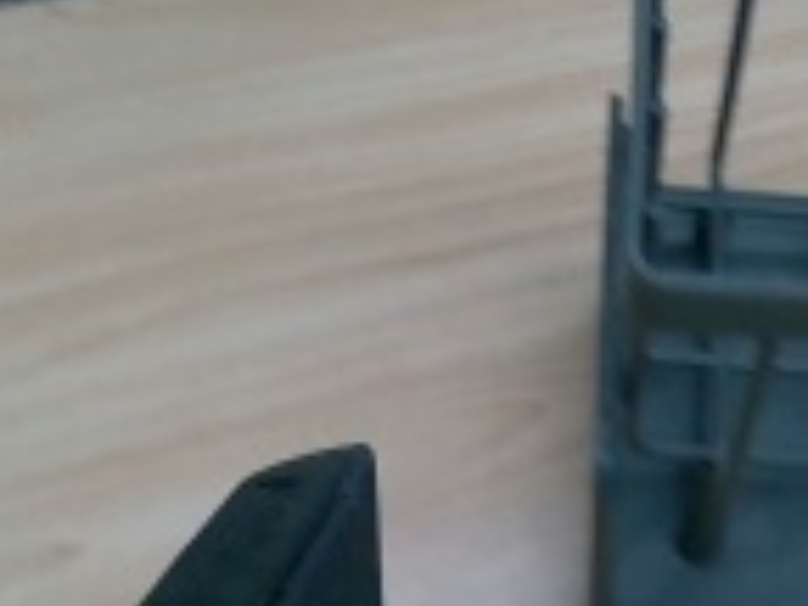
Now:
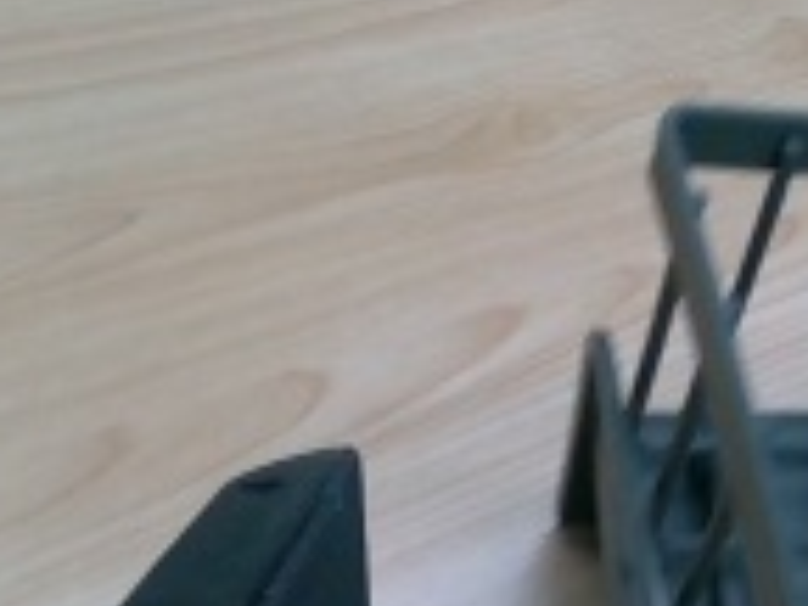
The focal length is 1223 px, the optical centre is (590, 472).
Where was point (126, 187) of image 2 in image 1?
[534, 374]
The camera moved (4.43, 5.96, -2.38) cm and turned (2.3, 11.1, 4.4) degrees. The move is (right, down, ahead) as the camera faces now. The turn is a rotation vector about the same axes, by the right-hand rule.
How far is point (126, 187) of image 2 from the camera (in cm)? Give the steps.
Same point in image 1: (534, 374)
Lens distortion: small
Without the rotation = (534, 374) rotated by (-2.3, -11.1, -4.4) degrees = (286, 435)
Shift in y = 435 - 187 = 248 px
Pixels from centre = 435 - 472 = -37 px
Depth = (focal length × move down - pixels from centre × move ahead) / shift = (1223 × 5.96 - (-37) × (-2.38)) / 248 = (7289.08 - 88.06) / 248 = 7201.02 / 248 = 29.0 cm
